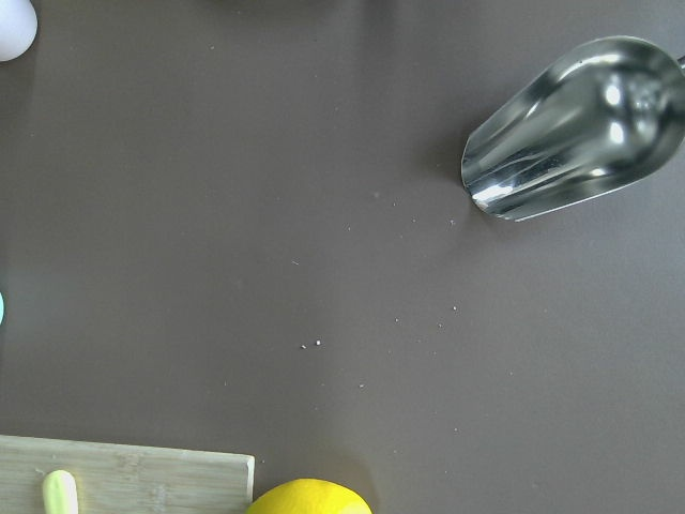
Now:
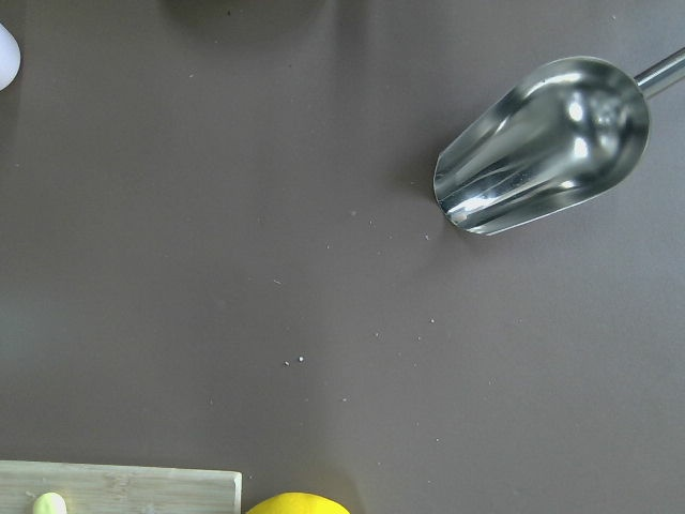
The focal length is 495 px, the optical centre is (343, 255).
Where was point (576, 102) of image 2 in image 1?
[613, 85]
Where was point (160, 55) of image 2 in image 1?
[180, 25]
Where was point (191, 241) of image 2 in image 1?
[208, 219]
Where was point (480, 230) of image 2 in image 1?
[507, 216]
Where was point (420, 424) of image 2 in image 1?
[438, 413]
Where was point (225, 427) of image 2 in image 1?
[238, 410]
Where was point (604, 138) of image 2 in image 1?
[641, 124]
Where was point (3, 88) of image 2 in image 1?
[21, 53]
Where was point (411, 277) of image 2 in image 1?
[434, 263]
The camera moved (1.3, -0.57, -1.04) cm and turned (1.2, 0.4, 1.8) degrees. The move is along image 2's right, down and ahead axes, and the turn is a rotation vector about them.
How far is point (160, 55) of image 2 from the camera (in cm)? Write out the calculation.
Match in image 1: (180, 25)
Lens distortion: small
With the camera's turn undone = (180, 25) rotated by (-1.2, -0.4, -1.8) degrees = (171, 42)
Shift in y = 42 - 55 = -13 px
Pixels from centre = 42 - 255 = -213 px
Depth = (focal length * move down - pixels from centre * move ahead) / shift = (495 * (-0.57) - (-213) * (-1.04)) / (-13) = (-282.15 - 221.52) / (-13) = -503.67 / (-13) = 38.7 cm
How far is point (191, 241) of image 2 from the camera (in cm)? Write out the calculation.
Match in image 1: (208, 219)
Lens distortion: small
With the camera's turn undone = (208, 219) rotated by (-1.2, -0.4, -1.8) degrees = (204, 234)
Shift in x = 204 - 191 = 13 px
Pixels from centre = 204 - 343 = -139 px
Depth = (focal length * move right - pixels from centre * move ahead) / shift = (495 * 1.3 - (-139) * (-1.04)) / 13 = (643.5 - 144.56) / 13 = 498.94 / 13 = 38.4 cm
